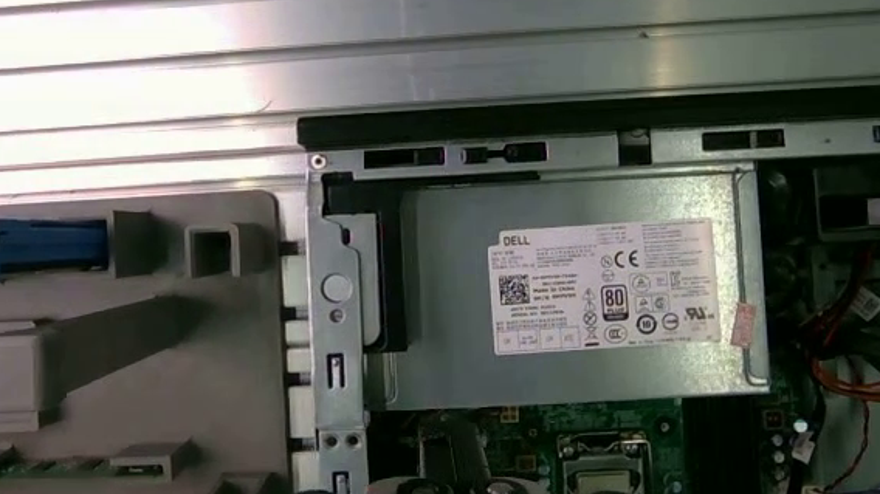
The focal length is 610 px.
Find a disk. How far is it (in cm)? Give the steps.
Pixel: (11, 248)
Opposite edges: (13, 219), (13, 273)
Size in the image = 273 - 219 = 54 px
Real size ~ 2.4 cm
Depth = focal length * real size / size in the image = 610 * 2.4 / 54 = 27.1 cm
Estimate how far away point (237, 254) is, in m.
0.33
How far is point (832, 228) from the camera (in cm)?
20.9
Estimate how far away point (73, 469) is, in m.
0.35
